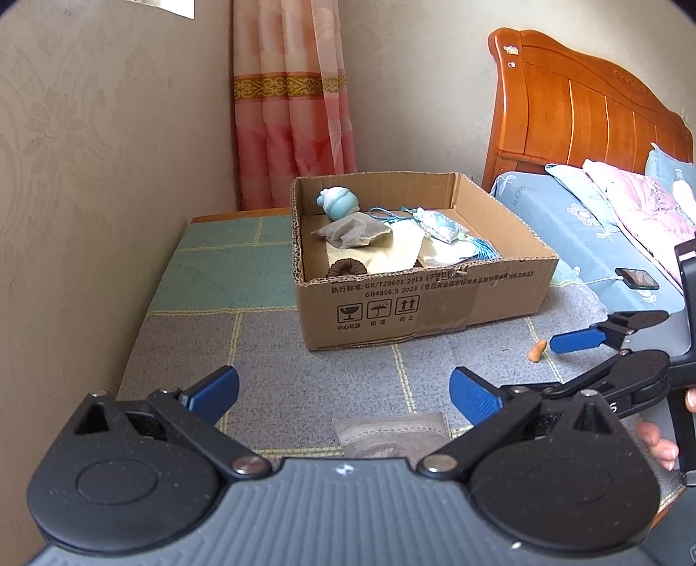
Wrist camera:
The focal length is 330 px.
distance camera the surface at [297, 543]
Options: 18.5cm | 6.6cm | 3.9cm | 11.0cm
3.9cm
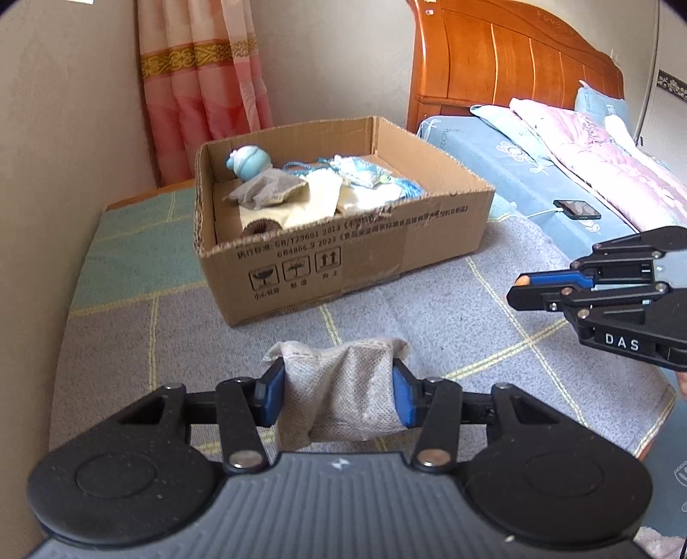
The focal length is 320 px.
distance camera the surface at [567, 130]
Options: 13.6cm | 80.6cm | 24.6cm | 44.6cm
80.6cm
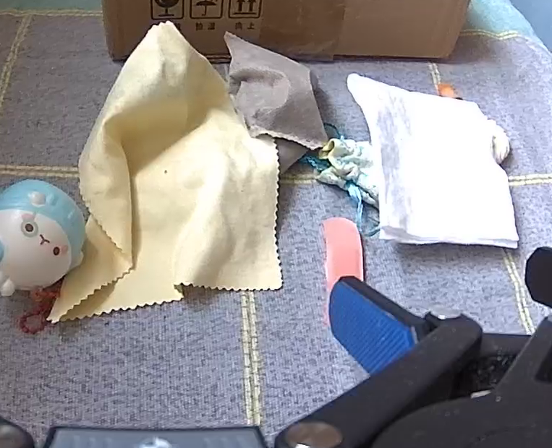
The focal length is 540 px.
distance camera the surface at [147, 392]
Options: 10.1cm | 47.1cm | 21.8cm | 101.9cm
21.8cm
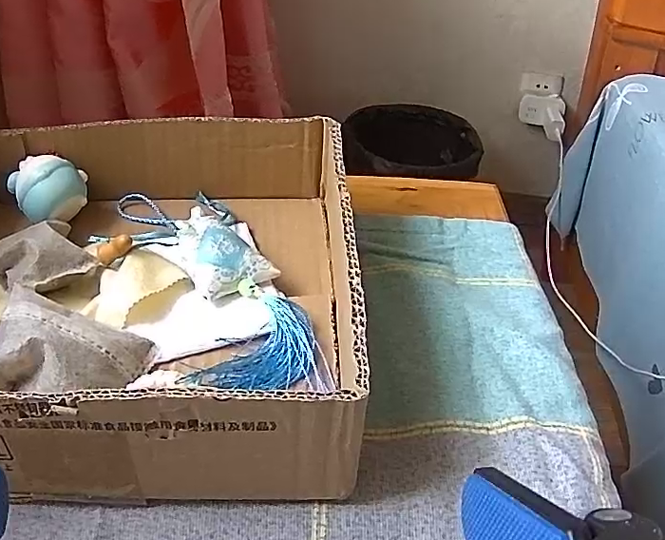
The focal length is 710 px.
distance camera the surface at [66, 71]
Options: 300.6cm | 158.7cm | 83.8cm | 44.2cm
83.8cm
